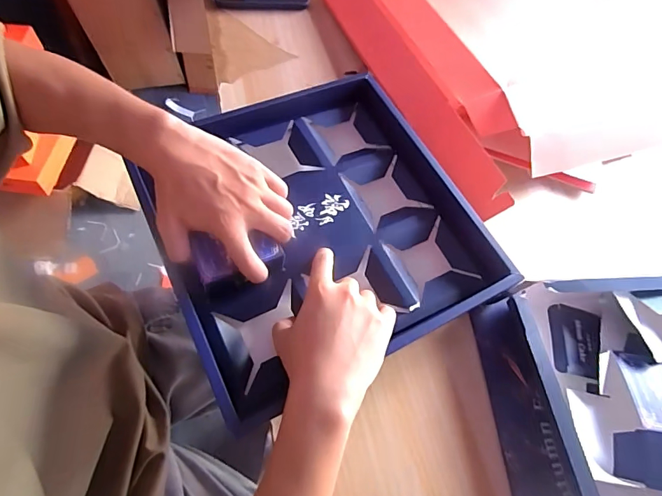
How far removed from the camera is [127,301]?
58.1cm

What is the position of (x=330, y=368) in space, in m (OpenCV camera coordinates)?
(-0.001, 0.096, 0.330)

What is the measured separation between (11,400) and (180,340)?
0.791 feet

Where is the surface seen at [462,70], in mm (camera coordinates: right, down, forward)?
(179, -242, 571)

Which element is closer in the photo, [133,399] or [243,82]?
[133,399]

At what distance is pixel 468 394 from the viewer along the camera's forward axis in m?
0.440

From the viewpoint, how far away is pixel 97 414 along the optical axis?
45.5 cm

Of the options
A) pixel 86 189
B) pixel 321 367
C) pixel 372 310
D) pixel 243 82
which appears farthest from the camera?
pixel 86 189

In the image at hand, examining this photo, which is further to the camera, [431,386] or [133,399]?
[133,399]

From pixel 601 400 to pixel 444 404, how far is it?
16.0 cm

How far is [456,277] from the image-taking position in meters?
0.473

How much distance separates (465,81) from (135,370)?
561 mm

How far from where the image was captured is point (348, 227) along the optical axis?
474 mm

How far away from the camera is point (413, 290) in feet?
1.479

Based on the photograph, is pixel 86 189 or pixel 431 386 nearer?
pixel 431 386

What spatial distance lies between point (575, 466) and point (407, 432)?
5.89 inches

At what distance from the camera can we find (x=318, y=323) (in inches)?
14.01

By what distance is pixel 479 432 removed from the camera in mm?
419

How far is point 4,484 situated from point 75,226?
108.8 cm

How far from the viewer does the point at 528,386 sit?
1.462 feet

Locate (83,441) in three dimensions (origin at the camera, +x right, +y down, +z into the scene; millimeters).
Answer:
(-267, 209, 439)

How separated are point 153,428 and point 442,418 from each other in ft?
1.135

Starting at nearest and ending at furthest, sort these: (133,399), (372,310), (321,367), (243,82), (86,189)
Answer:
(321,367)
(372,310)
(133,399)
(243,82)
(86,189)
